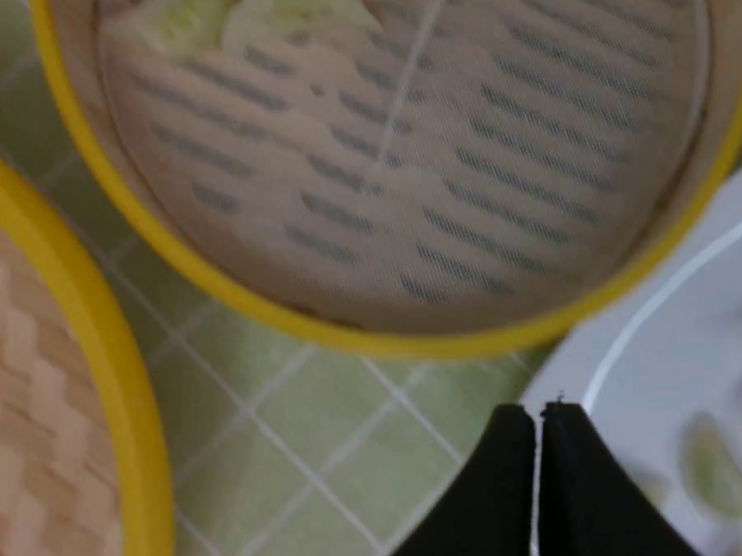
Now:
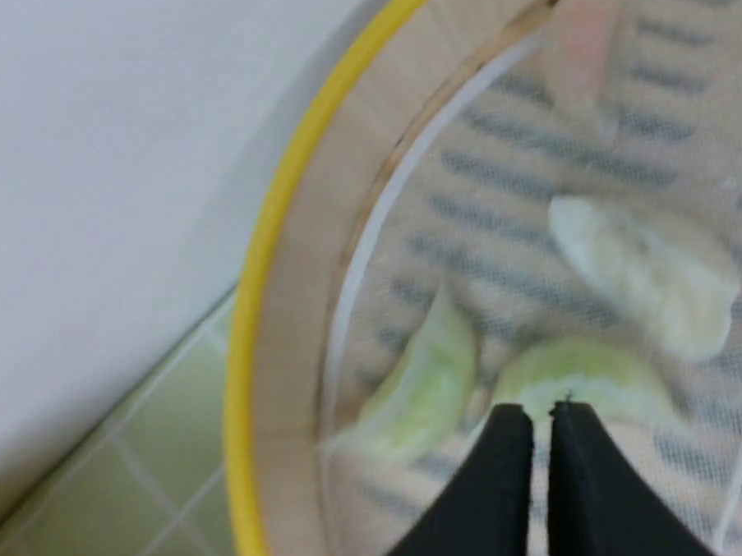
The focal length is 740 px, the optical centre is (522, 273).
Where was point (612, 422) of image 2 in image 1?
[324, 44]
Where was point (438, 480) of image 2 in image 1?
[193, 71]
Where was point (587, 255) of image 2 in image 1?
out of view
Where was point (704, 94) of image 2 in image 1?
out of view
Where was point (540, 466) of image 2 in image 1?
[269, 63]
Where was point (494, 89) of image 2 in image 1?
out of view
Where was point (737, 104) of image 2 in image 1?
out of view
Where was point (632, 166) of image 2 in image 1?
out of view
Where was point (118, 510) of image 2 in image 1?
out of view
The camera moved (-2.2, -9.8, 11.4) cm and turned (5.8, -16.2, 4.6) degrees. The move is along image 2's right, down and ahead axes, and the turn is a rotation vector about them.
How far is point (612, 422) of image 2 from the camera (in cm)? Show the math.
Match in image 1: (324, 44)
Lens distortion: small
Without the rotation = (324, 44) rotated by (-5.8, 16.2, -4.6) degrees = (526, 138)
Disparity in y = 138 − 422 = -284 px
Pixels from centre = 138 − 273 = -135 px
Depth = (focal length × move down − pixels from centre × move ahead) / disparity = (740 × (-9.8) − (-135) × 11.4) / (-284) = (-7252 − (-1539)) / (-284) = -5713 / (-284) = 20.1 cm
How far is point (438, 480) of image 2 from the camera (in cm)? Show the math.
Match in image 1: (193, 71)
Lens distortion: small
Without the rotation = (193, 71) rotated by (-5.8, 16.2, -4.6) degrees = (414, 179)
Disparity in y = 179 − 480 = -301 px
Pixels from centre = 179 − 273 = -94 px
Depth = (focal length × move down − pixels from centre × move ahead) / disparity = (740 × (-9.8) − (-94) × 11.4) / (-301) = (-7252 − (-1071.6)) / (-301) = -6180.4 / (-301) = 20.5 cm
